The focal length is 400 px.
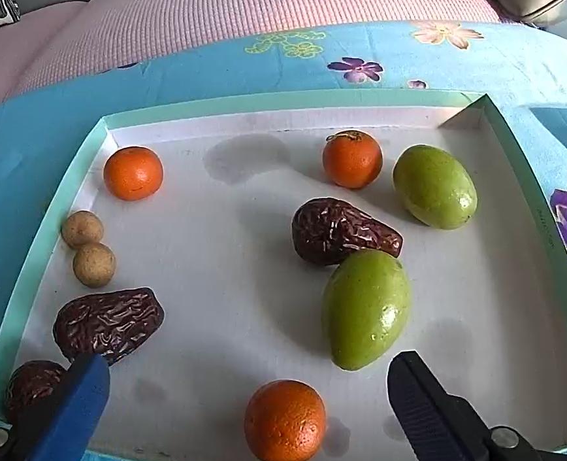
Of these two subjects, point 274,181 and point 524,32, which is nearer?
point 274,181

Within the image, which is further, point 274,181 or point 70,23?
point 70,23

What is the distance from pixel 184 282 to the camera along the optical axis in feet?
0.696

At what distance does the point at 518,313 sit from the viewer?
18.0 cm

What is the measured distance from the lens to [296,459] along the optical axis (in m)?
0.131

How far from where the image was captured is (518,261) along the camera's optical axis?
0.199 m

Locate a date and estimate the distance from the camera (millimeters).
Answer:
(32, 384), 148 millimeters

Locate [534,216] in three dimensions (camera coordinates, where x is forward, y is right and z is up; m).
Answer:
(0.198, 0.145, 0.009)

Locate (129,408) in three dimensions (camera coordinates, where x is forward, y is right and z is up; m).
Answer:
(0.170, -0.074, -0.086)

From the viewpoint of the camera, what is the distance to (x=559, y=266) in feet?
0.565

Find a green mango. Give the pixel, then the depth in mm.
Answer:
[435,186], 197 mm

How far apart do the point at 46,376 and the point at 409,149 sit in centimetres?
22.0

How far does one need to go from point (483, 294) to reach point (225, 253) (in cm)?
14.2

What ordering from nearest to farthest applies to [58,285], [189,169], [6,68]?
[58,285] < [189,169] < [6,68]

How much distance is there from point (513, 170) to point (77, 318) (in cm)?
26.1

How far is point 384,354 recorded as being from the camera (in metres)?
0.178

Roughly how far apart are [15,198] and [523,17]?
0.632 metres

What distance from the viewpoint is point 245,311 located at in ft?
0.650

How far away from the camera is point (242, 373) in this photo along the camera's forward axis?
0.586ft

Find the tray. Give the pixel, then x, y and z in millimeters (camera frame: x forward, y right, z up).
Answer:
(39, 257), at (208, -146, -15)

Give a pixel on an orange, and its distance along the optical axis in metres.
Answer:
[285, 423], 0.132 metres
